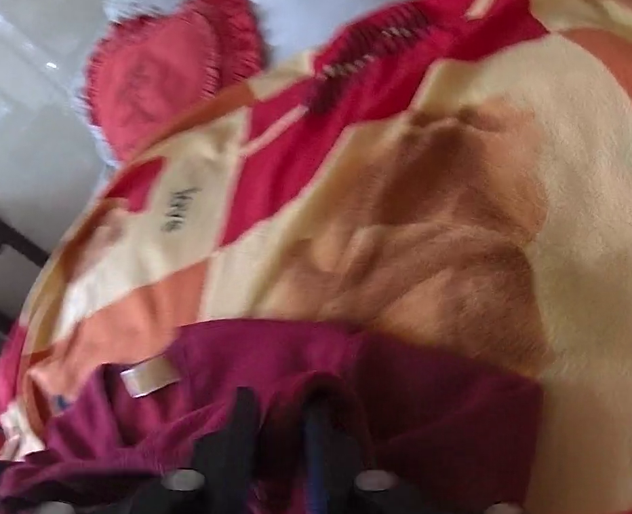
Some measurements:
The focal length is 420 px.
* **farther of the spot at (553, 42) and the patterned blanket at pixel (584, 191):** the spot at (553, 42)
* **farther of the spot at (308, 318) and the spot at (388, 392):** the spot at (308, 318)
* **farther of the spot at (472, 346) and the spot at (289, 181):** the spot at (289, 181)
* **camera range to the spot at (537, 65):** 192 mm
